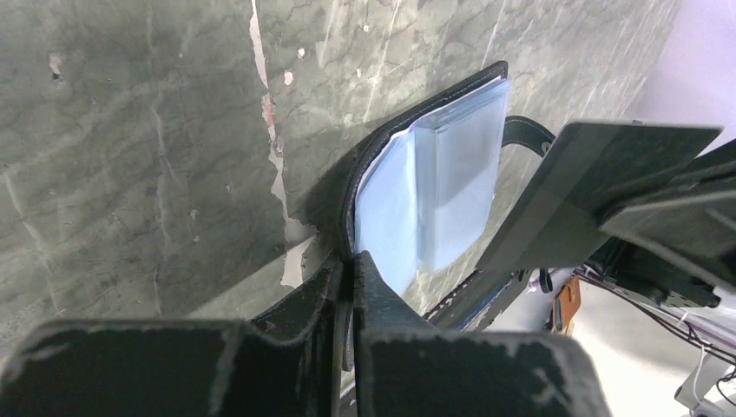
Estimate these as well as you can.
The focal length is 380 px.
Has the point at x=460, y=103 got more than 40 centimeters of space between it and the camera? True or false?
False
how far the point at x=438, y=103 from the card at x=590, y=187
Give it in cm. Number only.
7.5
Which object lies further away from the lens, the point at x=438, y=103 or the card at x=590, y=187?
point at x=438, y=103
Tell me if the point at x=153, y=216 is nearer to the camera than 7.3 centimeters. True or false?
False
